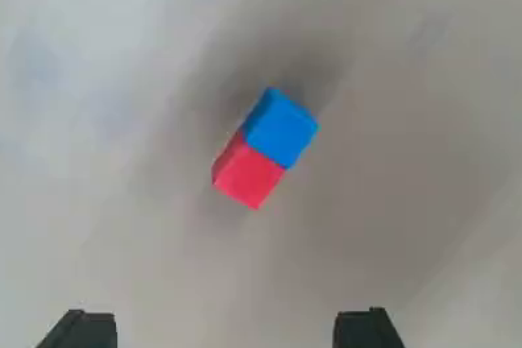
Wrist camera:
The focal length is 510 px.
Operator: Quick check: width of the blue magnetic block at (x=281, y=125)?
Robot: About 0.043 metres.
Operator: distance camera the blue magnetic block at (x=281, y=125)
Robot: About 0.324 metres.
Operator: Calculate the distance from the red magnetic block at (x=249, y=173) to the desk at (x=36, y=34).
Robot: About 0.160 metres.
